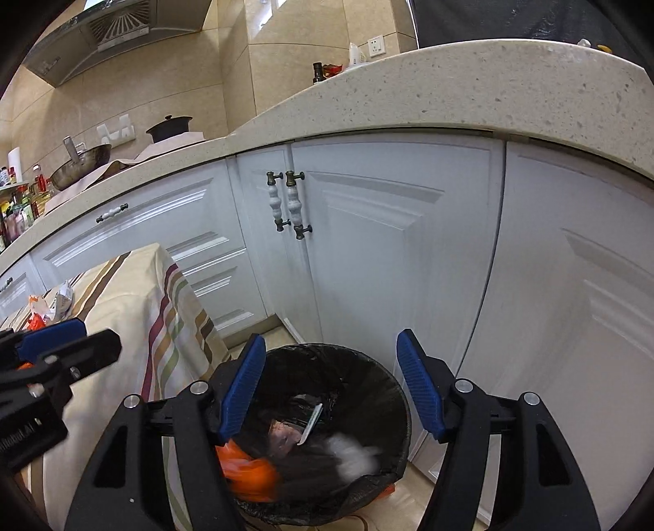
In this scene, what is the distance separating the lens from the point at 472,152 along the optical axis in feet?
0.480

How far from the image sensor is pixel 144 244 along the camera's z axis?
60.0 centimetres

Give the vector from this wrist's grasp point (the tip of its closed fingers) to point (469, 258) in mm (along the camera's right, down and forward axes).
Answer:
(117, -50, 60)

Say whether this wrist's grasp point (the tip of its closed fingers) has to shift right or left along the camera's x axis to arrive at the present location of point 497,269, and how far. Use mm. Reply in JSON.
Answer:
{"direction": "right", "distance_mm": 132}

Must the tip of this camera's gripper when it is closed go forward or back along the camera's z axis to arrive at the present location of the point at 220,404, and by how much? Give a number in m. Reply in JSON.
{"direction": "back", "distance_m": 0.061}

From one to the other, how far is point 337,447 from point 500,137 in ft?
1.326

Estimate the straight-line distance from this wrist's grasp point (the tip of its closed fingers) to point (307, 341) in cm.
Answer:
63.5

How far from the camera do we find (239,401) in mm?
76

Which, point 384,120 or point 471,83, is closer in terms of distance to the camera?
point 471,83

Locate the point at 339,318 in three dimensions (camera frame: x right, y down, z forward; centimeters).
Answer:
(1.7, 8.1, 46.3)

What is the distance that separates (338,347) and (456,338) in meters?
0.180

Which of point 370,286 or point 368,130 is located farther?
point 370,286

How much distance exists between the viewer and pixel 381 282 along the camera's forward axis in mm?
312

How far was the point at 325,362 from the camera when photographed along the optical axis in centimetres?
37.5

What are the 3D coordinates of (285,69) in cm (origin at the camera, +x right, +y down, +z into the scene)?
(-16.2, -73.4, 66.1)

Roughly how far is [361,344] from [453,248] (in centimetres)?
27.5

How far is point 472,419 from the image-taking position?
0.186ft

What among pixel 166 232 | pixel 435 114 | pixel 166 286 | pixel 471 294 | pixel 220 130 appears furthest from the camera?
pixel 220 130

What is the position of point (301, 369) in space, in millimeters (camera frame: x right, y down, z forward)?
(-48, 153, 384)

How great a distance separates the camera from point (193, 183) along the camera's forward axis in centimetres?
62.6

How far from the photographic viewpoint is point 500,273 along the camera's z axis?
0.546 feet

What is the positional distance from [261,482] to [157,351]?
21.0 centimetres

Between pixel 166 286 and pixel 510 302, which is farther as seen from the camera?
pixel 166 286

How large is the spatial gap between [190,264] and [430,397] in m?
0.813

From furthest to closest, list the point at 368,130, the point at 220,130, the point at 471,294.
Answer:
the point at 220,130 → the point at 368,130 → the point at 471,294

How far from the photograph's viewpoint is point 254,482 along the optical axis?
0.731 ft

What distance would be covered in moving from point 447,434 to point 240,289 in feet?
2.897
